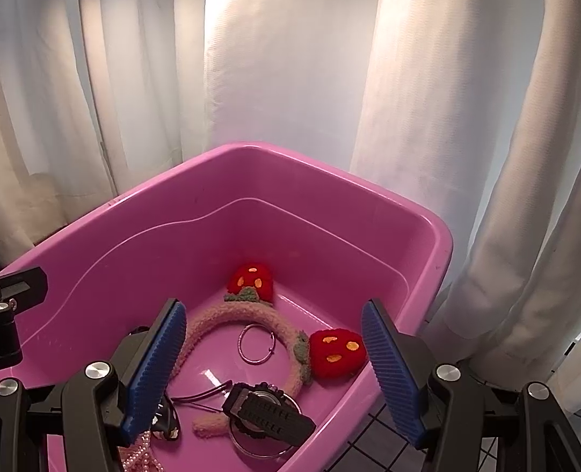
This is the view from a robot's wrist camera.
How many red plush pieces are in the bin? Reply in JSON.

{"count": 2}

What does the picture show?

A gripper reaches over a pink bin holding a fuzzy headband with red ends, a black watch and other accessories, with pale curtains behind.

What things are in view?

Pink bin, fuzzy headband, black watch, sunglasses, thin ring, curtains, gripper

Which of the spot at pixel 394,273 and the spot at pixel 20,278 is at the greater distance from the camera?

The spot at pixel 394,273

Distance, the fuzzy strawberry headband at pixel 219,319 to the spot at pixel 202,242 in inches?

Roughly 3.6 inches

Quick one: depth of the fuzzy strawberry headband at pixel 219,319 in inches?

Roughly 14.7 inches

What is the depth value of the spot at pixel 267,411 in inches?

Roughly 8.3 inches

